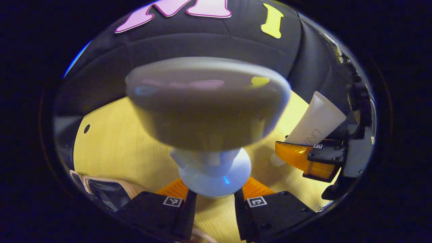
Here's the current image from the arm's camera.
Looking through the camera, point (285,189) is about 16.2 centimetres away.
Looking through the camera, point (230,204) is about 14.8 centimetres away.
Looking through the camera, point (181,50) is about 25.6 centimetres away.
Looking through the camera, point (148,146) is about 22.2 centimetres away.
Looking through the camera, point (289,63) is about 46.4 centimetres away.
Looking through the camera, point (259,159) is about 21.7 centimetres away.
